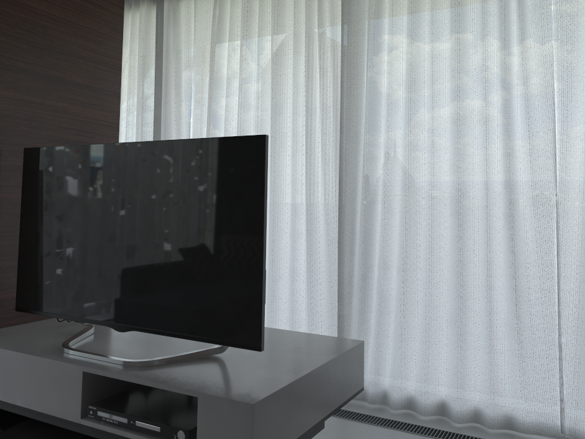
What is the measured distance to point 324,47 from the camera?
3.17m

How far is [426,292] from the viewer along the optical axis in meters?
2.88

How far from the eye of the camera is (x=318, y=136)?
3227 mm

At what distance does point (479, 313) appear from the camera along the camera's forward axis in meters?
2.80

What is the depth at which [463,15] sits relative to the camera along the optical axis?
9.02ft

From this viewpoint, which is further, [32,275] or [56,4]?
[56,4]

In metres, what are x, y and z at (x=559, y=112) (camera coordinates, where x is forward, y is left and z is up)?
(2.57, -1.26, 0.50)

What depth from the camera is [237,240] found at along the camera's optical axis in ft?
6.06

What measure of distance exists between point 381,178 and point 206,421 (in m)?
1.76

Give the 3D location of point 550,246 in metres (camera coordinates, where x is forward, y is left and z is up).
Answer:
(2.61, -1.21, -0.12)

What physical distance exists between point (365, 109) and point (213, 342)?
5.33ft

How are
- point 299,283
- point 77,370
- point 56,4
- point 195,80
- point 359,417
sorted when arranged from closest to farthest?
point 77,370
point 56,4
point 359,417
point 299,283
point 195,80

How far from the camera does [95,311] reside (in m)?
2.16

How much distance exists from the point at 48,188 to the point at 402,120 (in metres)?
1.81

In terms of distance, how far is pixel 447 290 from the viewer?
113 inches

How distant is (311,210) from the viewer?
319 centimetres

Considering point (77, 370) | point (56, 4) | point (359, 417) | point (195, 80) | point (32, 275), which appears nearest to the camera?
point (77, 370)

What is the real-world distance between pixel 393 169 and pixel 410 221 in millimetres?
303

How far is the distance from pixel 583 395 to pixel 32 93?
9.37 feet

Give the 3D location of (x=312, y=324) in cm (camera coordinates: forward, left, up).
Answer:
(320, -11, -60)

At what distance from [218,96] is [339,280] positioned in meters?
1.43

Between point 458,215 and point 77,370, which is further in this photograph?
point 458,215
